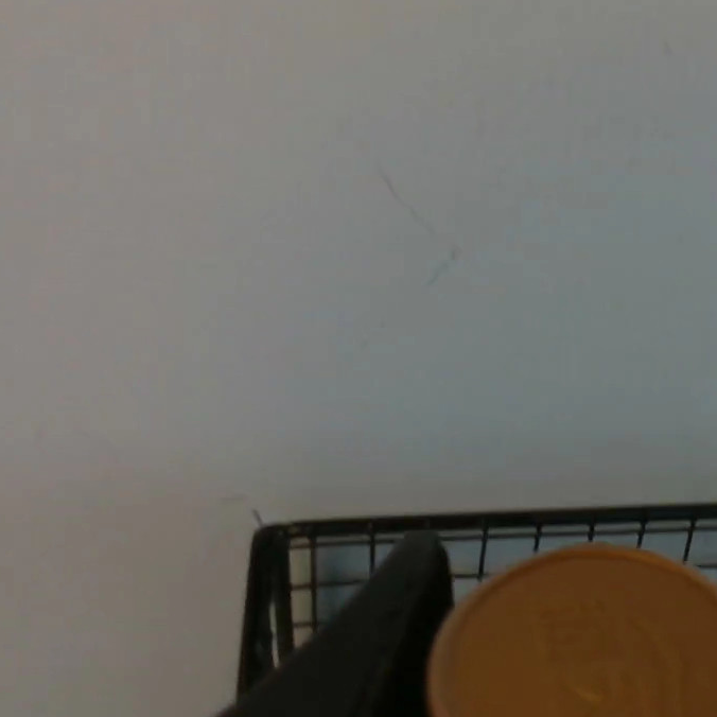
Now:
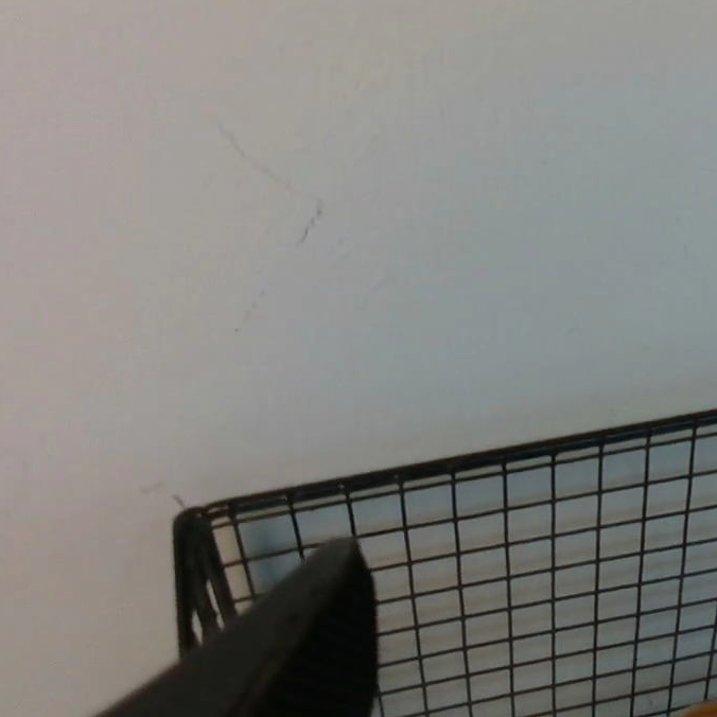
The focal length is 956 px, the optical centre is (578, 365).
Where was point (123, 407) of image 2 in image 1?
[233, 421]
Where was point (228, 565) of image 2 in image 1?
[296, 589]
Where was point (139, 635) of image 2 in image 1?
[203, 651]
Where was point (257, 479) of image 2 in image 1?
[344, 510]
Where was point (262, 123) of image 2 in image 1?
[418, 165]
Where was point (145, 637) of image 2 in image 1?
[209, 654]
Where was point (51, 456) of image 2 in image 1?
[154, 459]
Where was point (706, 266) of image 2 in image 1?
out of view
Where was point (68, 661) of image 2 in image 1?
[127, 665]
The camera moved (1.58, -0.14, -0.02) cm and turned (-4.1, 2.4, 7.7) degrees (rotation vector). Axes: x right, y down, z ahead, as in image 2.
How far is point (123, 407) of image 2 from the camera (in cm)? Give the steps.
In image 1: (233, 421)
Lens distortion: small
With the camera's turn undone = (233, 421) rotated by (4.1, -2.4, -7.7) degrees = (195, 402)
Shift in x = 195 - 123 = 72 px
Pixels from centre = 195 - 578 = -383 px
Depth = (focal length * move right - pixels from centre * move ahead) / shift = (956 * 1.58 - (-383) * (-0.02)) / 72 = (1510.48 - 7.66) / 72 = 1502.82 / 72 = 20.9 cm
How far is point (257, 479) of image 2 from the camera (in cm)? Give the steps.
In image 1: (344, 510)
Lens distortion: small
With the camera's turn undone = (344, 510) rotated by (4.1, -2.4, -7.7) degrees = (321, 475)
Shift in x = 321 - 257 = 64 px
Pixels from centre = 321 - 578 = -257 px
Depth = (focal length * move right - pixels from centre * move ahead) / shift = (956 * 1.58 - (-257) * (-0.02)) / 64 = (1510.48 - 5.14) / 64 = 1505.34 / 64 = 23.5 cm
